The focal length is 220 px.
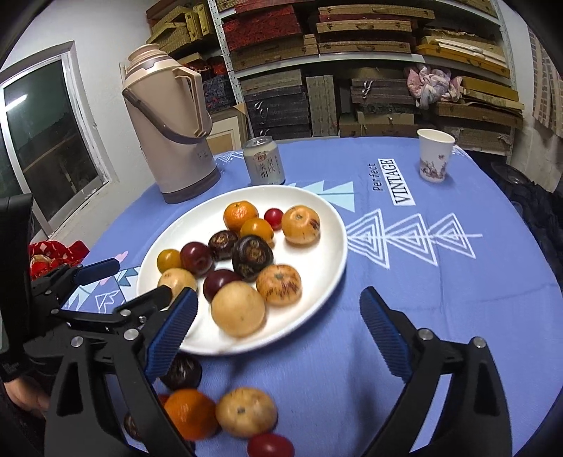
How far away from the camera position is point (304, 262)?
0.234m

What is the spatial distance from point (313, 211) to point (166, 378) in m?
0.228

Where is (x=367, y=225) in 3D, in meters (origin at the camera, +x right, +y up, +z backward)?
(0.116, 0.007, -0.266)

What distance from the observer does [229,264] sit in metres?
0.255

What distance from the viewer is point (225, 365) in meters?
0.165

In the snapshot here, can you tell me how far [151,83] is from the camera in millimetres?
292

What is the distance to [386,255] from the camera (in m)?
0.221

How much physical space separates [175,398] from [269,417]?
0.070 meters

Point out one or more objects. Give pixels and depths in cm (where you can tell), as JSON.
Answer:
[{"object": "tan fruit", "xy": [246, 411], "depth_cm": 10.9}, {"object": "tan thermos", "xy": [171, 140], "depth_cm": 36.8}, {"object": "drink can", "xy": [264, 161], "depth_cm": 35.8}, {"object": "dark fruit", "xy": [182, 371], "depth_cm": 14.5}, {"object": "cherry tomato", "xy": [270, 445]}, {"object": "paper cup", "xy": [434, 155], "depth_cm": 27.5}]

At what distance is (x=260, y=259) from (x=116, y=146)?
1.446 metres

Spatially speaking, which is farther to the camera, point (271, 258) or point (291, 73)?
point (291, 73)

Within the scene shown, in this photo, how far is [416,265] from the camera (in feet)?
0.652

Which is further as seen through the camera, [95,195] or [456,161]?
[95,195]

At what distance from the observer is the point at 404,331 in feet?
0.231

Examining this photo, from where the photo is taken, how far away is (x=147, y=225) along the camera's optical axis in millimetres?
402

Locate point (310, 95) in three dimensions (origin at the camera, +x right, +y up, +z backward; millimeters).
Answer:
(195, 810, -1090)

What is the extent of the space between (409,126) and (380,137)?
0.762 meters

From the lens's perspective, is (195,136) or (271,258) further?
(195,136)
